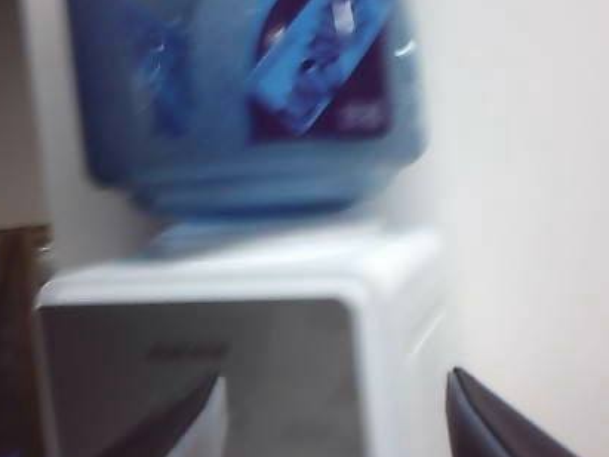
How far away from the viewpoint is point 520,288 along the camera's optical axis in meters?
0.57

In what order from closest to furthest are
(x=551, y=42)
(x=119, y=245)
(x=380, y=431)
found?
(x=380, y=431) < (x=551, y=42) < (x=119, y=245)

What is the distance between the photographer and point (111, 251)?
2.119 ft

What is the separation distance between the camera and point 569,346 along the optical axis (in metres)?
0.58

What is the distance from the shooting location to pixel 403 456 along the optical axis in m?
0.41

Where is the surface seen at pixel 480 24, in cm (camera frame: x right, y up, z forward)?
(14.2, 16.4, 53.4)

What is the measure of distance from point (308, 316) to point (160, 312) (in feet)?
0.32

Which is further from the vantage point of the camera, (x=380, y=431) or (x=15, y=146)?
(x=15, y=146)

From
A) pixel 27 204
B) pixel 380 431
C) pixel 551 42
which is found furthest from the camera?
pixel 27 204

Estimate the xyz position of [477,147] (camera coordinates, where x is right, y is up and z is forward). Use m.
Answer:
(0.144, 0.067, 0.553)

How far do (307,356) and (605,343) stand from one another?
30.6cm

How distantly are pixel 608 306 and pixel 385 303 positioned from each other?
270 millimetres

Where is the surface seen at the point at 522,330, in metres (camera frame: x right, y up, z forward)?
(0.188, -0.088, 0.582)

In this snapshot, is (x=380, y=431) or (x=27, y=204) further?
(x=27, y=204)

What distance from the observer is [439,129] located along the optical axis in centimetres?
55.6

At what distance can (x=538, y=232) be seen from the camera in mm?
557

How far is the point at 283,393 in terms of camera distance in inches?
16.13

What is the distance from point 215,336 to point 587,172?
0.32m

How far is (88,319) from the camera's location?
1.461 feet

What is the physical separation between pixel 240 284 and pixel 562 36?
12.71 inches

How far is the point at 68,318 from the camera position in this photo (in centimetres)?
44.9

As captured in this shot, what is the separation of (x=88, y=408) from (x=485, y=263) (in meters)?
0.33

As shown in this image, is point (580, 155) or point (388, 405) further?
point (580, 155)
